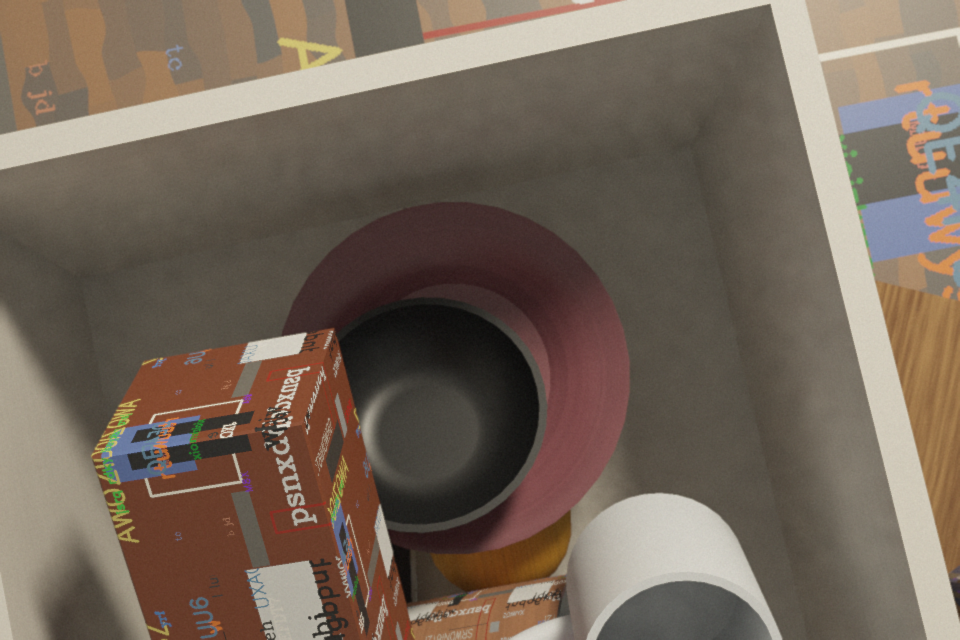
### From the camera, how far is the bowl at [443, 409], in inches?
The bowl at [443, 409] lies at roughly 27.4 inches from the camera.

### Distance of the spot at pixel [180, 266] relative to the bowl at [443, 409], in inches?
In the real scene, the bowl at [443, 409] and the spot at pixel [180, 266] are separated by 6.1 inches, point to point.

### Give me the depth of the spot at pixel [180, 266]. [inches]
In camera coordinates, the spot at pixel [180, 266] has a depth of 30.6 inches.

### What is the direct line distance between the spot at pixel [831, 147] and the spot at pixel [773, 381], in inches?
The spot at pixel [831, 147] and the spot at pixel [773, 381] sit about 6.5 inches from each other.

